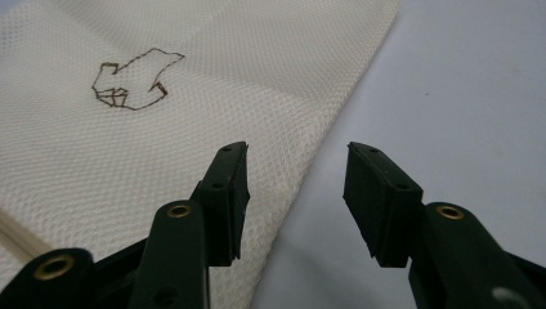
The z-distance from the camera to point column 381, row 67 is 20.7 cm.
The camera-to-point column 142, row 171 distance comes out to 15.6 cm.
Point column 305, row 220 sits 14.1 cm from the camera.
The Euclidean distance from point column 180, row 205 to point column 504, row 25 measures 30.5 cm.
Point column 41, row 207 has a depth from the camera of 13.9 cm.
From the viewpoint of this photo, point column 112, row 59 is 21.1 cm away.
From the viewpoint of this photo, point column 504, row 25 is 23.9 cm away.
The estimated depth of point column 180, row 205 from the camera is 7.2 cm.
